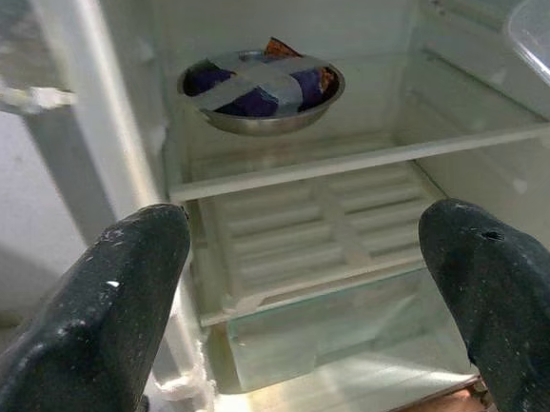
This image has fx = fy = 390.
| distance camera to the surface at 262,398 | 56.0 cm. |
| estimated 3D distance, the surface at 138,386 to the surface at 363,179 | 49.2 cm. |
| the surface at 138,386 observed depth | 7.6 cm. |
| spatial distance the surface at 517,345 to the surface at 262,398 | 55.9 cm. |
| 3D dist the surface at 281,34 to the surface at 279,374 | 46.4 cm. |
